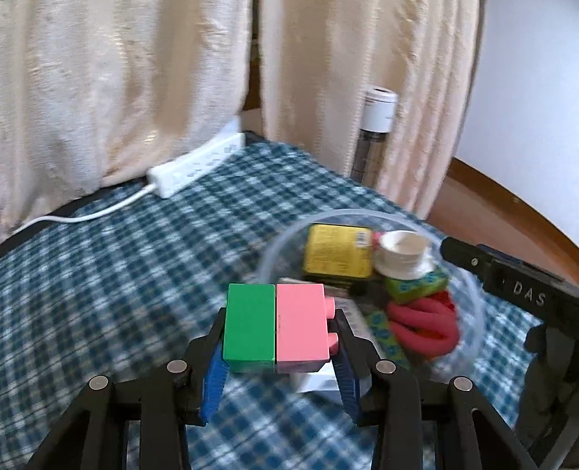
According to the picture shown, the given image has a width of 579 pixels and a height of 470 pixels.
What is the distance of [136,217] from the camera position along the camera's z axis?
332 mm

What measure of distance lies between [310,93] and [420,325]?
48.6 centimetres

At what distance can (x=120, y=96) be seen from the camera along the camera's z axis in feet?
0.978

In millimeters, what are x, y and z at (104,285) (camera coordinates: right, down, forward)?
(-205, 54, 245)

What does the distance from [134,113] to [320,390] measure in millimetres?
460

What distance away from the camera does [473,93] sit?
169.8cm

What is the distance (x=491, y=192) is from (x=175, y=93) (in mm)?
2629

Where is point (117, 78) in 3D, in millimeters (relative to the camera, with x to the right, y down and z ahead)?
(-241, -227, 278)

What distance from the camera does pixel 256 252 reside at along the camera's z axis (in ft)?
0.969

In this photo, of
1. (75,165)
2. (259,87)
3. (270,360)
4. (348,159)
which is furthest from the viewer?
(348,159)

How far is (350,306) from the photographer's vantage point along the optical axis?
215 millimetres

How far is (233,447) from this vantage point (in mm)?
147

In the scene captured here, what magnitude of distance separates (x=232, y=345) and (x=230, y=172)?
0.378 meters

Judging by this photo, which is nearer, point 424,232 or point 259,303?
point 259,303

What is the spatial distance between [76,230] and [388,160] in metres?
0.889

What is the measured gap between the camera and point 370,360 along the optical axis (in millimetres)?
78

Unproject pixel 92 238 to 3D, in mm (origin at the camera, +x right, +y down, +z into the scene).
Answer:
(-269, 3, 297)

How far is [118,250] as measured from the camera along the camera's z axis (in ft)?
0.937

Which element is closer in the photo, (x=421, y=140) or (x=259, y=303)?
(x=259, y=303)

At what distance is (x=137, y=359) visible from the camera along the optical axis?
191 mm

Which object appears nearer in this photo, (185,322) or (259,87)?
(185,322)

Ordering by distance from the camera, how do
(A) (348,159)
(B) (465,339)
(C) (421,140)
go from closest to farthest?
1. (B) (465,339)
2. (A) (348,159)
3. (C) (421,140)

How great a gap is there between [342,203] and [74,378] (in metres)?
0.389
